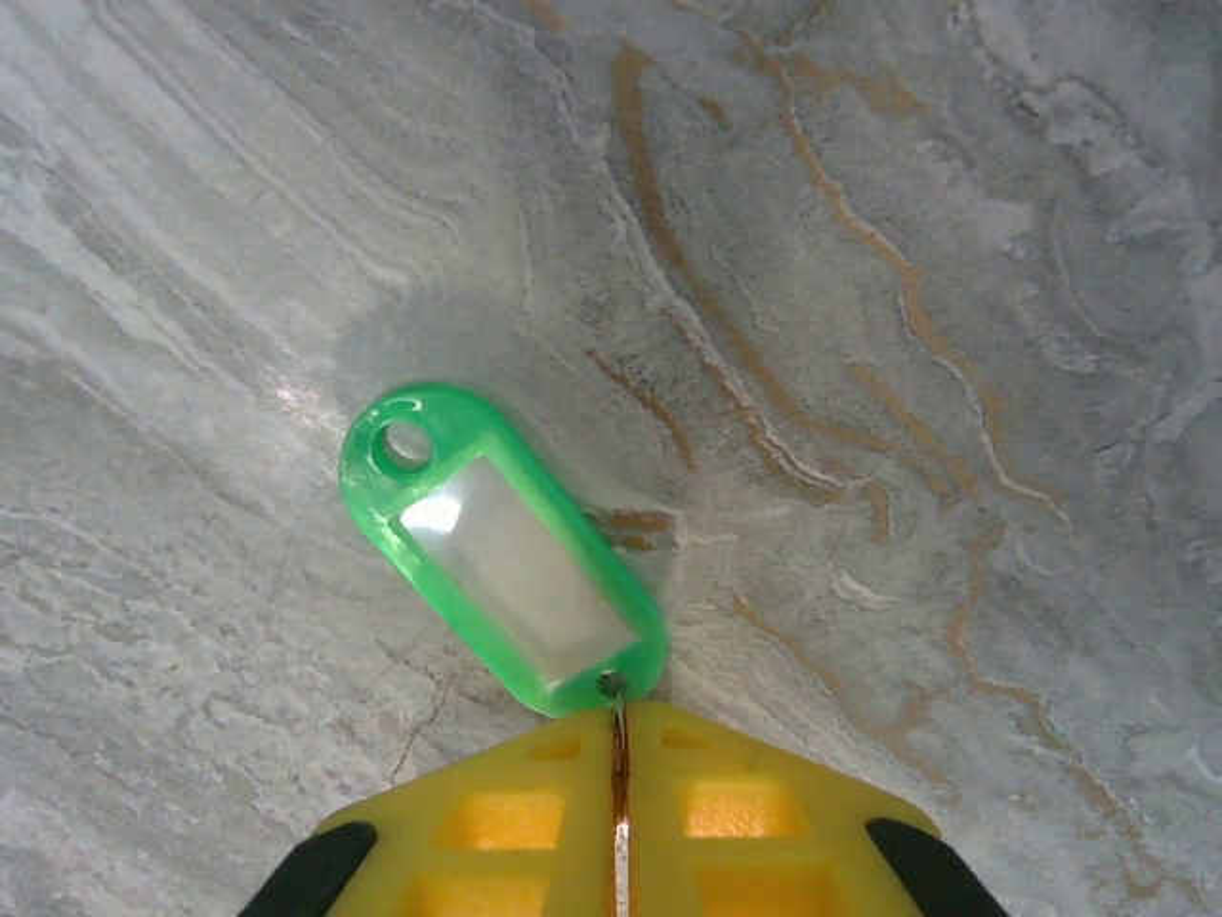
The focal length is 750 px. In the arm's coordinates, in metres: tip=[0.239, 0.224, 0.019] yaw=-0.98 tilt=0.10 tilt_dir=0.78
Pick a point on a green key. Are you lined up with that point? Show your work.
Green key: pixel (501, 554)
Where the gripper would land: (622, 708)
Error right in the picture ≈ -0.015 m
Error up in the picture ≈ 0.023 m
Picture right, in the arm's axes = (cos(yaw), sin(yaw)) = (cos(-0.98), sin(-0.98)) = (0.557, -0.830)
Picture up, in the arm's axes = (-sin(yaw), cos(yaw)) = (0.830, 0.557)
Move = error right × picture right + error up × picture up = -0.015 × (0.557, -0.830) + 0.023 × (0.830, 0.557) = (0.011, 0.025) m
Goal = tip + move = (0.239, 0.224) + (0.011, 0.025) = (0.250, 0.249) m
Distance to move = √(0.011² + 0.025²) = 0.027 m
Lined up (within 0.02 m)? 0.027 ≥ 0.02, so no
